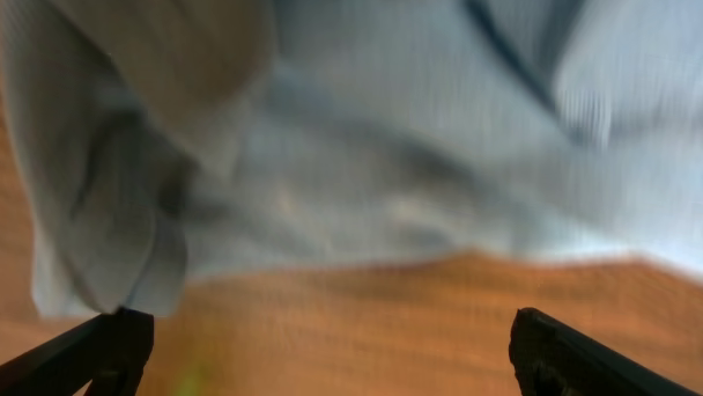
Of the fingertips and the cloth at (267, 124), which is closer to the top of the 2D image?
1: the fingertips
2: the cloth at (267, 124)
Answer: 2
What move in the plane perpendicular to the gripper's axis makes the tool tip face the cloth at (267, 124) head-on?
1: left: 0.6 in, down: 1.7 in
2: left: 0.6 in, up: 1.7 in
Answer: 2
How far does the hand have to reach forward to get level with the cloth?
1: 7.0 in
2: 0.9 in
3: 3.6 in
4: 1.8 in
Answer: 2
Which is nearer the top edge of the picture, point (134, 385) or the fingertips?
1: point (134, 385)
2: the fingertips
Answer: 2
